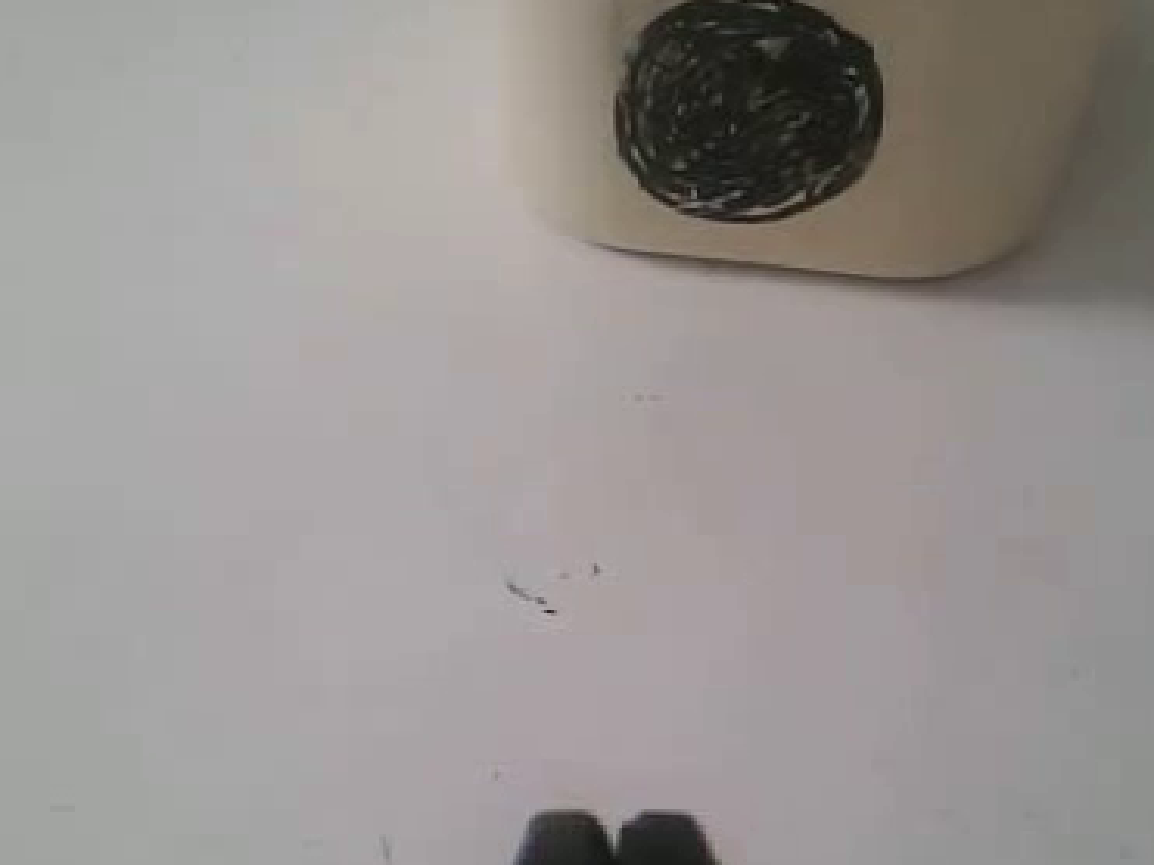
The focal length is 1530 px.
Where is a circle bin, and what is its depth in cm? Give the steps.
Location: (788, 54)
Endpoints: (502, 57), (1096, 57)
Apparent span = 1096 − 502 = 594 px
Actual span ≈ 14.9 cm
Depth = focal length × actual span ÷ apparent span = 1530 × 14.9 ÷ 594 = 38.4 cm
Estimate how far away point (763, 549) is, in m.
0.345
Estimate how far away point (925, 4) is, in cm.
35.3
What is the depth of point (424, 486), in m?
0.360
